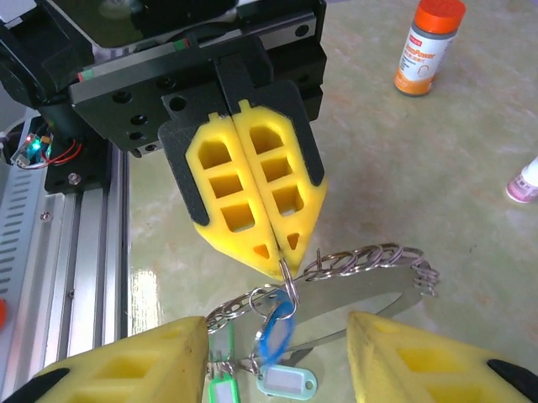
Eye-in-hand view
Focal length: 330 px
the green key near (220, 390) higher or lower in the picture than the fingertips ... lower
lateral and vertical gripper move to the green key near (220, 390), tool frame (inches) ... 1.6 left, 6.7 down
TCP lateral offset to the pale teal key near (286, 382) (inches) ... 0.4 right
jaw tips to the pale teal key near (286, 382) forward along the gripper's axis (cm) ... 10.8
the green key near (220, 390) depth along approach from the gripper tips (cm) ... 10.1
